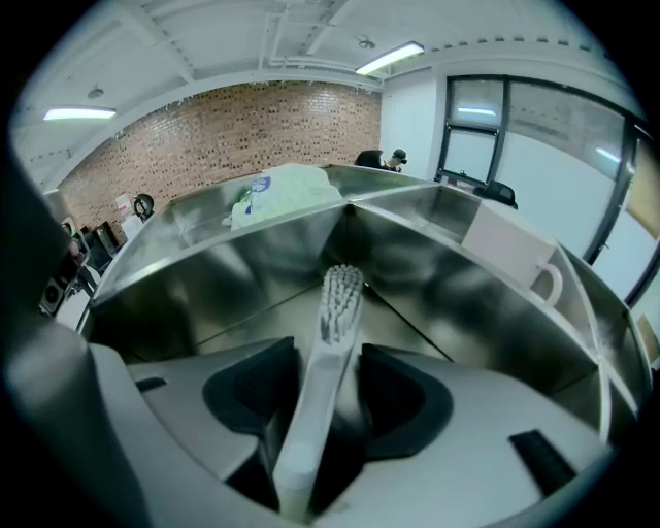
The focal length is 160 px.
Q: Can you tell me which is farther away, the surface at (252,178) or the surface at (258,128)? Use a full sentence.
A: Between the surface at (252,178) and the surface at (258,128), the more distant from the lens is the surface at (258,128).
Q: How much is the distance from the surface at (422,177) to the surface at (460,202)? Measure in meters. Use a full sentence.
A: Measured in 3D, the distance from the surface at (422,177) to the surface at (460,202) is 2.80 m.
Q: What's the camera's distance to the surface at (422,177)? Measure in meters. Use a full sentence.
A: The photo places the surface at (422,177) at a depth of 2.24 m.
Q: Range to the surface at (397,168)? Measure in meters. Use a full sentence.
A: The camera sees the surface at (397,168) at a depth of 2.03 m.
Q: If I'm looking through this camera, how far away is the surface at (215,146)? Measure in meters. Use a full sentence.
A: The distance between the lens and the surface at (215,146) is 2.01 m.
Q: Looking at this photo, is the surface at (460,202) or the surface at (300,228) farther from where the picture was taken? Use a full sentence.
A: Between the surface at (460,202) and the surface at (300,228), the greater distance from the camera belongs to the surface at (460,202).
Q: How far apart are the surface at (397,168) and the surface at (258,128) in real space, point to point? Measure in meters. Use a full sentence.
A: The distance from the surface at (397,168) to the surface at (258,128) is 2.48 m.
